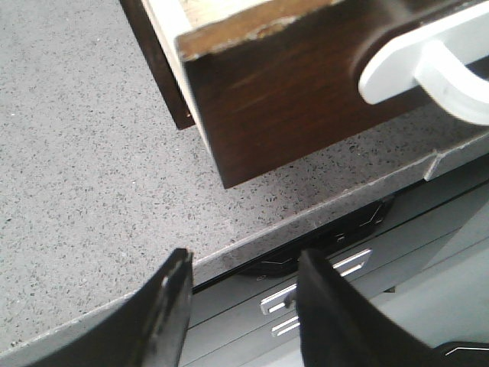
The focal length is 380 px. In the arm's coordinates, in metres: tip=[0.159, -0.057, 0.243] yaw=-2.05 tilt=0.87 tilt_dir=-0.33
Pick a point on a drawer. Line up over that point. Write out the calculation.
Drawer: pixel (263, 73)
Spot straight below the gripper: (272, 327)
Offset right in the picture ≈ 0.010 m, after correcting for the viewing angle (in raw pixels, the point is left of the landing spot)
Offset up in the picture ≈ 0.048 m
Picture right, in the arm's axes = (cos(yaw), sin(yaw)) = (cos(-2.05), sin(-2.05)) = (-0.461, -0.887)
Picture up, in the arm's axes = (-sin(yaw), cos(yaw)) = (0.887, -0.461)
Move = offset right * picture right + offset up * picture up = 0.010 * (-0.461, -0.887) + 0.048 * (0.887, -0.461) = (0.038, -0.031) m
Target = tip + move = (0.159, -0.057) + (0.038, -0.031) = (0.197, -0.088) m
Distance to move = sqrt(0.038^2 + (-0.031)^2) = 0.049 m
Lined up to begin with (within 0.02 m)? 0.049 >= 0.02, so no
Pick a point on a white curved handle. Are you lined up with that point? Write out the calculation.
White curved handle: pixel (455, 88)
Spot straight below the gripper: (272, 327)
Offset right in the picture ≈ 0.065 m
Offset up in the picture ≈ 0.048 m
Picture right, in the arm's axes = (cos(yaw), sin(yaw)) = (cos(-2.05), sin(-2.05)) = (-0.461, -0.887)
Picture up, in the arm's axes = (-sin(yaw), cos(yaw)) = (0.887, -0.461)
Move = offset right * picture right + offset up * picture up = 0.065 * (-0.461, -0.887) + 0.048 * (0.887, -0.461) = (0.013, -0.080) m
Target = tip + move = (0.159, -0.057) + (0.013, -0.080) = (0.172, -0.137) m
Distance to move = sqrt(0.013^2 + (-0.080)^2) = 0.081 m
Lined up (within 0.02 m)? 0.081 >= 0.02, so no
